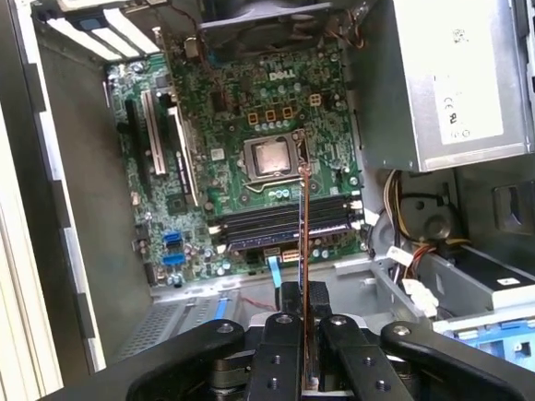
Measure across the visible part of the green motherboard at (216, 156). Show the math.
Actual span: about 24.2 cm
Endpoints: (126, 172), (352, 133)
Span in pixels = sqrt((352 - 126)^2 + (172 - 133)^2) = 229 px
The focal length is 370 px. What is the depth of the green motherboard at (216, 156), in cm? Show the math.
Depth = focal length * actual span / span in pixels = 370 * 24.2 / 229 = 39.1 cm
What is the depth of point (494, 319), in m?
0.249
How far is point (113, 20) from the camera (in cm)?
27.8
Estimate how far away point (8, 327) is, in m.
0.417
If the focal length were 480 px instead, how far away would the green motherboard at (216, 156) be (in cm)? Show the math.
Depth = focal length * actual span / span in pixels = 480 * 24.2 / 229 = 50.7 cm
